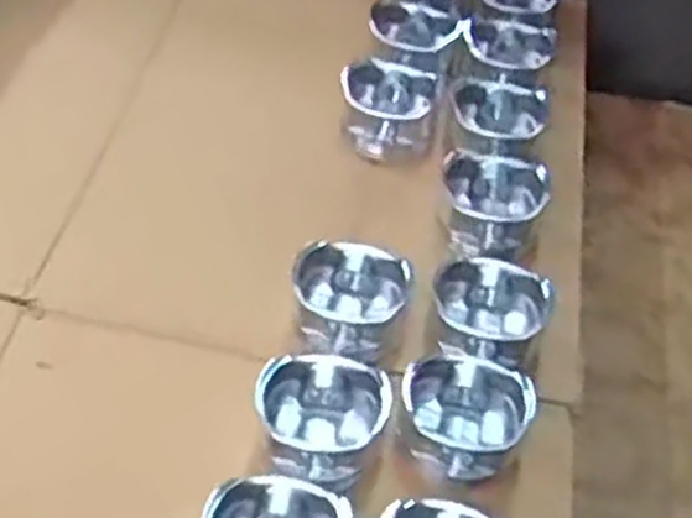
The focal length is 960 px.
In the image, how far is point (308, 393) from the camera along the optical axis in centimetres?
57.3

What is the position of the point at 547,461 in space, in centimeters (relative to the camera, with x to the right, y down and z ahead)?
(12.1, 12.1, 57.5)

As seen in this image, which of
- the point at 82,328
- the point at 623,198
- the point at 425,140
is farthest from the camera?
the point at 623,198

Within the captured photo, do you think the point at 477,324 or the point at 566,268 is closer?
the point at 477,324

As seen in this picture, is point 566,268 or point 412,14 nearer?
point 566,268

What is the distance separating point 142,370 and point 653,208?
50.8 cm

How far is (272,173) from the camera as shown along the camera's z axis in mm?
772

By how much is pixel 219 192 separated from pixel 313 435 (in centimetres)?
29.8

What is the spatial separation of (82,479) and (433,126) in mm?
367

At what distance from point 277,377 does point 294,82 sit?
0.315m

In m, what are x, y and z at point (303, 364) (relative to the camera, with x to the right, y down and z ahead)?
(-0.025, 0.063, 0.573)

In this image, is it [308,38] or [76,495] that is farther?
[308,38]

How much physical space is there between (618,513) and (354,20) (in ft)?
1.448

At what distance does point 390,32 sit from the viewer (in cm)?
81.7

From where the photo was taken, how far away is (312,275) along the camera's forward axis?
0.638 meters

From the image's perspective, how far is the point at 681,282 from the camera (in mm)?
813

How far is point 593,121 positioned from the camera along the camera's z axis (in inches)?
37.03

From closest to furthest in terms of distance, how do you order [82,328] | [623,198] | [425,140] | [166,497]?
[166,497] → [82,328] → [425,140] → [623,198]

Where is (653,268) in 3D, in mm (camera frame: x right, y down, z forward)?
(263, 8, 819)

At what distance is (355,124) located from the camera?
0.728 metres

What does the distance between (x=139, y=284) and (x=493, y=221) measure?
11.26 inches

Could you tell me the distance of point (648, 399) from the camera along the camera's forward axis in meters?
0.750

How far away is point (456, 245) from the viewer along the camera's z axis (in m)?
0.676
